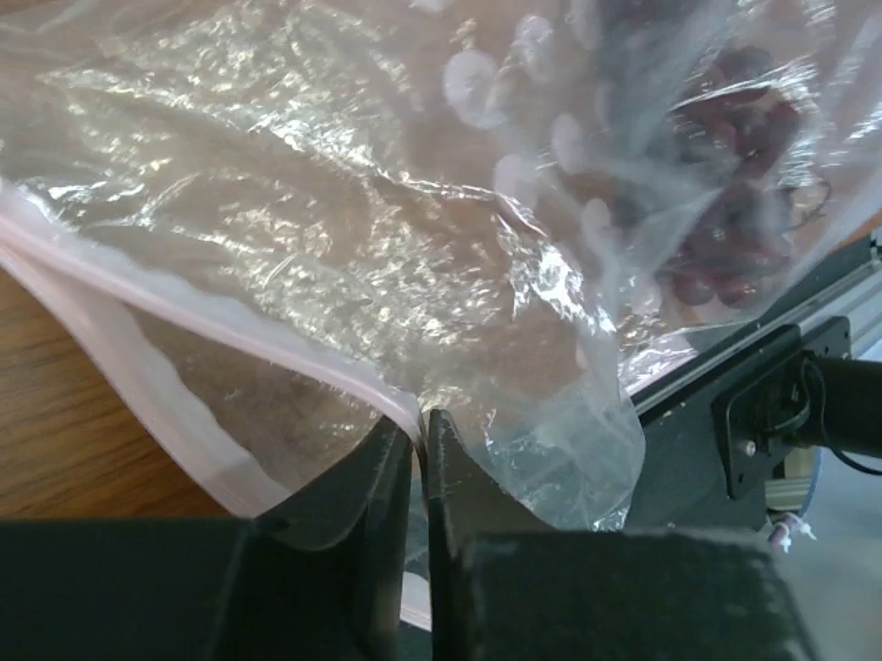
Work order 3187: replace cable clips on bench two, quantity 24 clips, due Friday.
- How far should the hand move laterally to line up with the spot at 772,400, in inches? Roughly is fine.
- 9 in to the right.
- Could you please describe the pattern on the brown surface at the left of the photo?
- It has a streaky wood-grain pattern.
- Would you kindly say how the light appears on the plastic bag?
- Bright, shiny reflections on its creases
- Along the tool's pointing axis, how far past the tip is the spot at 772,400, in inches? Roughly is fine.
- About 5 in.
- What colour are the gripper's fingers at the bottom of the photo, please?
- Black or dark grey
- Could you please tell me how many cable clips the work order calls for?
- 24 clips
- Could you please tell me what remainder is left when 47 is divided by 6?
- The remainder is 5, because 6 times 7 is 42.
